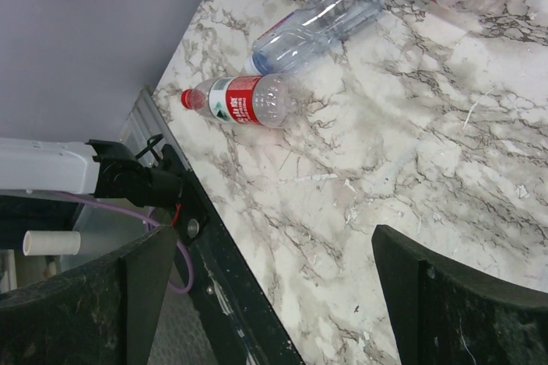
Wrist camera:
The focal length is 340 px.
The red-labelled bottle seen at (x=247, y=100) is at a depth of sixteen inches.
With respect to the fingers, the red-labelled bottle seen at (x=247, y=100) is located on the left.
